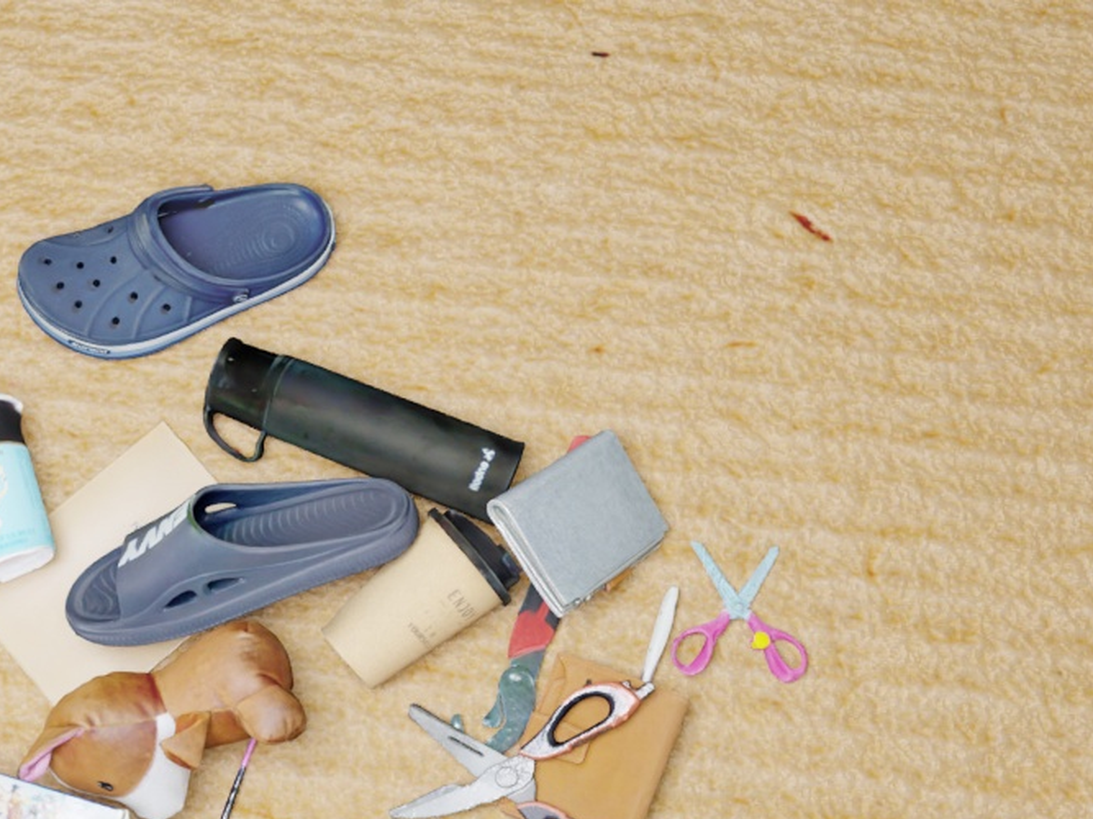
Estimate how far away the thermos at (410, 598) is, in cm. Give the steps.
Edges: (489, 534), (358, 678)
Real size parallel to the image plane ≈ 14.5 cm
Size in pixels = sqrt((489 - 358)^2 + (678 - 534)^2) = 195 px
Focal length ≈ 1500 px
Depth = focal length * real size / size in pixels = 1500 * 14.5 / 195 = 111.5 cm
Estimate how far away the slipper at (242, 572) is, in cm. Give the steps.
Edges: (65, 615), (405, 490)
Real size parallel to the image plane ≈ 26.4 cm
Size in pixels = sqrt((405 - 65)^2 + (615 - 490)^2) = 362 px
Depth = focal length * real size / size in pixels = 1500 * 26.4 / 362 = 109.4 cm
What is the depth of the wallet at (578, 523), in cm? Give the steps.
Edges: (520, 566), (646, 486)
Real size parallel to the image plane ≈ 11.3 cm
Size in pixels = sqrt((646 - 520)^2 + (566 - 486)^2) = 149 px
Depth = focal length * real size / size in pixels = 1500 * 11.3 / 149 = 113.8 cm
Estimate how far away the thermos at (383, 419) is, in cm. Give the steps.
Edges: (205, 390), (511, 485)
Real size parallel to the image plane ≈ 24.7 cm
Size in pixels = sqrt((511 - 205)^2 + (485 - 390)^2) = 320 px
Depth = focal length * real size / size in pixels = 1500 * 24.7 / 320 = 115.8 cm
